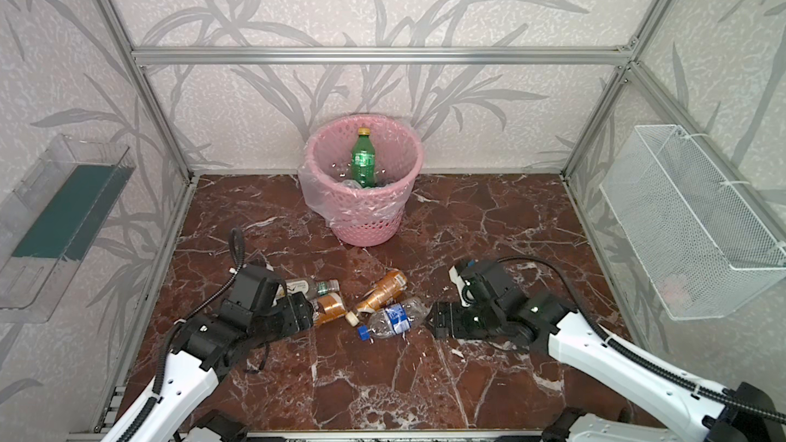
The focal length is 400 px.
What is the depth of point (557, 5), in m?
0.905
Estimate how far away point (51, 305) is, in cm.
59.9
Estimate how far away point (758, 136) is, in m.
0.694
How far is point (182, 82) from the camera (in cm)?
104.5
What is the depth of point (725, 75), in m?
0.760
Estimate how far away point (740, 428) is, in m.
0.453
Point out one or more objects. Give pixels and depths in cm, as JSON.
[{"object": "Nescafe brown bottle", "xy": [388, 290], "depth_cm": 93.0}, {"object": "white wire mesh basket", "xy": [701, 261], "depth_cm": 78.2}, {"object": "horizontal aluminium frame bar", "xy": [588, 55], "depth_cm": 96.1}]
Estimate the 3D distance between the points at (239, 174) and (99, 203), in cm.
58.6
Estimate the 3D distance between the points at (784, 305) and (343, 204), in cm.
78.5
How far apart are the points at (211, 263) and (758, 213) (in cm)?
111.5
